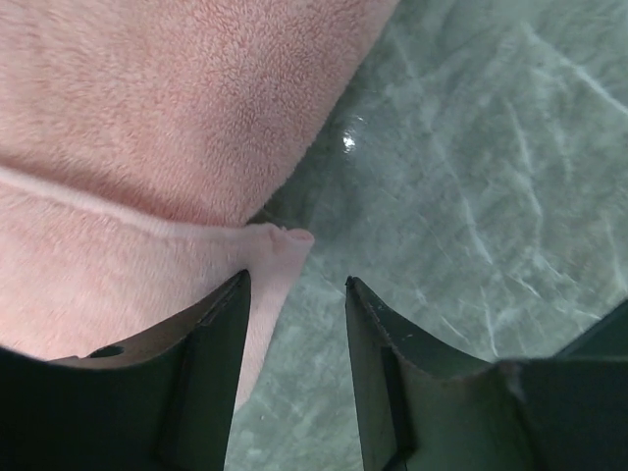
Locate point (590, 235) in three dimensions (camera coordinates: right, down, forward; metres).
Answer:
(0.131, -0.001, 0.179)

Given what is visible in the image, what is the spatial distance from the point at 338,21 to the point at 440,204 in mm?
85

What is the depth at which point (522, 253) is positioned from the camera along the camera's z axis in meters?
0.181

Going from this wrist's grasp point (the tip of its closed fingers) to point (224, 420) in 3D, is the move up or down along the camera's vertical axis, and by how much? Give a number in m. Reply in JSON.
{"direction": "down", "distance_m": 0.034}

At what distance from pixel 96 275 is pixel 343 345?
0.402 ft

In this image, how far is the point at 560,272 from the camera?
0.189 m

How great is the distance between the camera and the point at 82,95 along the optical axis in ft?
0.378

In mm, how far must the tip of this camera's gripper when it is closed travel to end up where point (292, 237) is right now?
19

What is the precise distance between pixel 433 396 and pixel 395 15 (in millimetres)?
126

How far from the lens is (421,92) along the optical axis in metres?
0.142

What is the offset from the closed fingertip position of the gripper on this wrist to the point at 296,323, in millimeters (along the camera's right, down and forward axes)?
(-2, 25, 42)

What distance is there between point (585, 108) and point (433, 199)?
0.220 feet

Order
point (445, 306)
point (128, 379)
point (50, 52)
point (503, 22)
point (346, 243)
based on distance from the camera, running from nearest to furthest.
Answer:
point (128, 379) → point (50, 52) → point (503, 22) → point (346, 243) → point (445, 306)

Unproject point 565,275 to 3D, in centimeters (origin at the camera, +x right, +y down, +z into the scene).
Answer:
(12.7, 1.9, 19.0)

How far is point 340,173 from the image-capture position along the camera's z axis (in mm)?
155

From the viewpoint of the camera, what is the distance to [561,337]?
21.2 cm

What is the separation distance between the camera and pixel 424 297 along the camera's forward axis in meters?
0.190

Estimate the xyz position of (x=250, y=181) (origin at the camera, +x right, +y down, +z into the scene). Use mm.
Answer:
(-21, -20, 133)

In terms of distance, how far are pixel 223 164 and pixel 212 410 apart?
7.5 centimetres

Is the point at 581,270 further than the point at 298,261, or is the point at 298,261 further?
the point at 581,270

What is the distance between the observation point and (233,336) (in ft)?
0.390

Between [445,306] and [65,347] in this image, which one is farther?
[445,306]

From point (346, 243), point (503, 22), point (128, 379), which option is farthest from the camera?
point (346, 243)

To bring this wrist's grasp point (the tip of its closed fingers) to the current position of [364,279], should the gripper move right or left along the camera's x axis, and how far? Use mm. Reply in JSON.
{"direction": "right", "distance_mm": 30}

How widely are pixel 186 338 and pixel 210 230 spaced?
0.189ft

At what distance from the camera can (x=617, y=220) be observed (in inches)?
6.94

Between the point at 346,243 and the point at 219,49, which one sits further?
the point at 346,243
